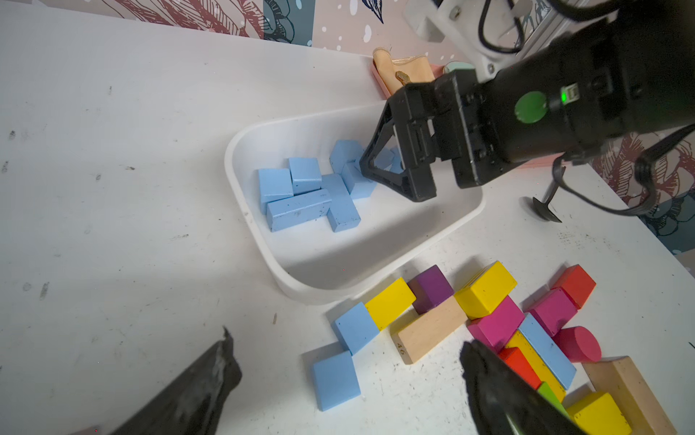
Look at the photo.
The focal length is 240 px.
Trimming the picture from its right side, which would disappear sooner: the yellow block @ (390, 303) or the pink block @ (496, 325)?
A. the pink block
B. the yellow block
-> A
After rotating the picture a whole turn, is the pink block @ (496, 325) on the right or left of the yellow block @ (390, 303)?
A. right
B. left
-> A
